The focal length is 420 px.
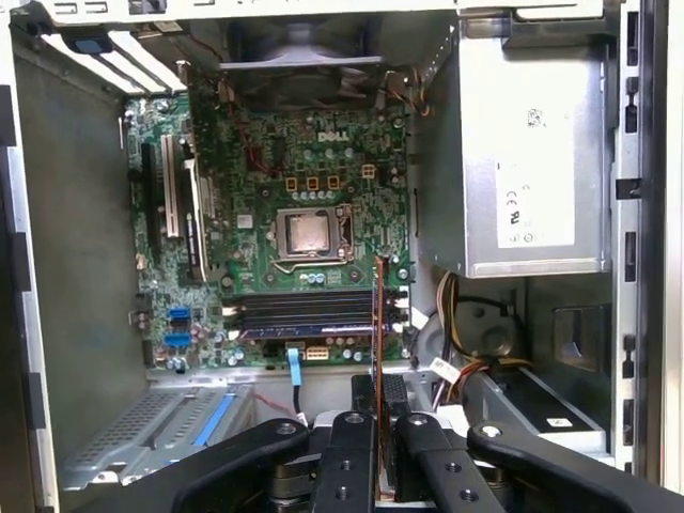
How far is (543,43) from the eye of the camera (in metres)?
0.219

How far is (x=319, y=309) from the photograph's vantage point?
1.229 ft

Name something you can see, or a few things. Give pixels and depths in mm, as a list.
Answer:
- grey power supply [534,160]: 229 mm
- processor socket [311,234]: 371 mm
- motherboard [268,172]: 372 mm

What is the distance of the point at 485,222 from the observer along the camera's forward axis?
0.232 meters

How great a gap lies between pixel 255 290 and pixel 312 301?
0.053m

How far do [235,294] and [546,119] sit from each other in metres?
0.276

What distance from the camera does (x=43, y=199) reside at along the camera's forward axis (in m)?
0.270

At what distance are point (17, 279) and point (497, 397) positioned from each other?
0.308m

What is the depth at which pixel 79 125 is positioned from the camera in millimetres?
312

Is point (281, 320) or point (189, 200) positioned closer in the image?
point (189, 200)

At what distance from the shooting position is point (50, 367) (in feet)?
0.875

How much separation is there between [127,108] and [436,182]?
0.904 feet

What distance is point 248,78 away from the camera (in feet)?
0.801

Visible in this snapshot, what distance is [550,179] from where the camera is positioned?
0.755ft

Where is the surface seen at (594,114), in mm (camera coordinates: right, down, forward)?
(137, -79, 227)

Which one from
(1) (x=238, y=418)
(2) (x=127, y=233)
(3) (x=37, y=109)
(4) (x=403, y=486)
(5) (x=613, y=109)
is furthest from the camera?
(2) (x=127, y=233)

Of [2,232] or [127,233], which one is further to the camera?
[127,233]

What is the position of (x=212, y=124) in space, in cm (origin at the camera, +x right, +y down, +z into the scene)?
(-10.4, -10.9, 33.5)
